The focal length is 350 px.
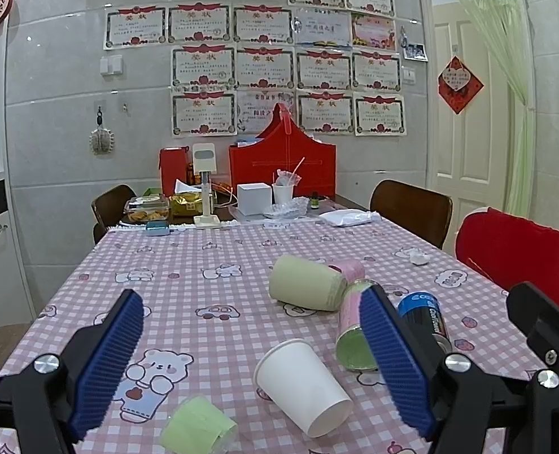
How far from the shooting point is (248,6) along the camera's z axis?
130.5 cm

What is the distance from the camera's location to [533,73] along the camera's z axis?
1.70 meters

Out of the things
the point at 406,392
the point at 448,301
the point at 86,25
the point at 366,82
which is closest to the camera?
the point at 406,392

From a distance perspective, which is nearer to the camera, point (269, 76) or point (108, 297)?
point (108, 297)

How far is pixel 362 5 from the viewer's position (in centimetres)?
140.0

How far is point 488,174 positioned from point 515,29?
3.426 ft

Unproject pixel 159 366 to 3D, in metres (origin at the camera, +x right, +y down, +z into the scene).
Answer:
(-0.146, 0.177, 0.394)

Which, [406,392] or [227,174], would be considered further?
[227,174]

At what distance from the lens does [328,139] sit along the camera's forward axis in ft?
5.06

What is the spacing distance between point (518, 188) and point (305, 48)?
1.68 m

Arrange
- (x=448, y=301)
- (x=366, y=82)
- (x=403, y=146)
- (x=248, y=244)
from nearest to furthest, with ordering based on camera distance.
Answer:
(x=448, y=301) → (x=248, y=244) → (x=366, y=82) → (x=403, y=146)

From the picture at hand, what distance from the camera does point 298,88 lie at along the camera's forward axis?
4.767 feet

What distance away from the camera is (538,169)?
1.88 m

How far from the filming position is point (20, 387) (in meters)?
0.06

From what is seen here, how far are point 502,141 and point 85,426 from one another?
261.0cm

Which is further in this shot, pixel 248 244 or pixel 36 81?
pixel 36 81

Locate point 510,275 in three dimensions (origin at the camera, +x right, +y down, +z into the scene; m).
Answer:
(0.582, 0.132, 0.733)

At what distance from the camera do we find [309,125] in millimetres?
1509

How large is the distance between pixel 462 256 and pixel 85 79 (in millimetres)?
1570

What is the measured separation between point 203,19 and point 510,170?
213.6 centimetres

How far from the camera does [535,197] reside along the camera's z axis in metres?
1.93

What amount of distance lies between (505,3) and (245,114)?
72.43 inches

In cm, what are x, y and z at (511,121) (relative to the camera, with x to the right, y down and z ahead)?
(161.2, -68.1, 192.6)
